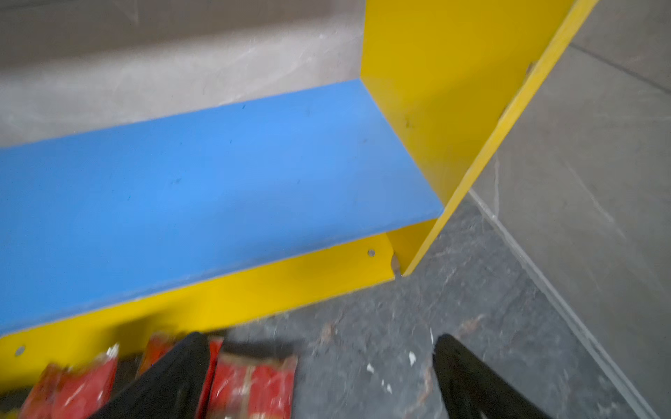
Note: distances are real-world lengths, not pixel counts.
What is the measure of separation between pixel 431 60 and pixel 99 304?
0.287 m

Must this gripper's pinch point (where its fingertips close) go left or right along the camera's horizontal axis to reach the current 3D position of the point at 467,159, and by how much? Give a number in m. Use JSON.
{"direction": "right", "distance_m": 0.097}

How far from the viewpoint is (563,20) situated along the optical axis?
3.59 inches

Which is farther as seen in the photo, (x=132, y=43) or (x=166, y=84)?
(x=166, y=84)

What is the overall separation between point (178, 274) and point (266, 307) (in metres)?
0.136

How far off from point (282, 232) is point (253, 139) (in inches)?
4.43

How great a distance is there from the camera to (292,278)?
0.985 ft

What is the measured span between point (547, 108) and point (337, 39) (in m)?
0.312

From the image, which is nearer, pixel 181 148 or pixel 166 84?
pixel 181 148

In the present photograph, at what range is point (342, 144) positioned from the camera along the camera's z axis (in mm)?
237

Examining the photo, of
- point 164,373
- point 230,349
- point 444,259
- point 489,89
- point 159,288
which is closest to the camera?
point 164,373

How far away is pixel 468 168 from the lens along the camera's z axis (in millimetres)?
155

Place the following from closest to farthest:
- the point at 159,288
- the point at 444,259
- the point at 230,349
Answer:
the point at 159,288, the point at 230,349, the point at 444,259

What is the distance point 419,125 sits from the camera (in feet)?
0.655

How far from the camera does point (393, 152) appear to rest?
0.744ft

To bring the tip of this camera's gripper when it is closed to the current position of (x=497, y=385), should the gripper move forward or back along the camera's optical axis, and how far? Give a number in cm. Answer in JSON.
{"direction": "back", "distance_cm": 3.0}

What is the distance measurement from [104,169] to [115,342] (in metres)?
0.187

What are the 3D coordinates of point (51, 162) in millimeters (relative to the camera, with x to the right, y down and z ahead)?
(-277, -46, 241)

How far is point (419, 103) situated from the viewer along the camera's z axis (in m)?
0.193

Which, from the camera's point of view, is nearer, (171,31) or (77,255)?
(77,255)

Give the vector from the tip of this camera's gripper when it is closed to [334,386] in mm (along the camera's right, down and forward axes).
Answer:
(15, 124, 152)

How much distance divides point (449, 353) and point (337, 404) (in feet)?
0.685

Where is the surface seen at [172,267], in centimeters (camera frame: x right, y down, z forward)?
(-11.0, 4.0, 17.3)

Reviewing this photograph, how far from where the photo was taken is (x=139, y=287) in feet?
0.547

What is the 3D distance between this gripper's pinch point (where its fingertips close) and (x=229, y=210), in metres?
0.139

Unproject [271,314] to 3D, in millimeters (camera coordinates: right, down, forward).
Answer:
(-61, 120, 287)

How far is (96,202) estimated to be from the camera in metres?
0.209
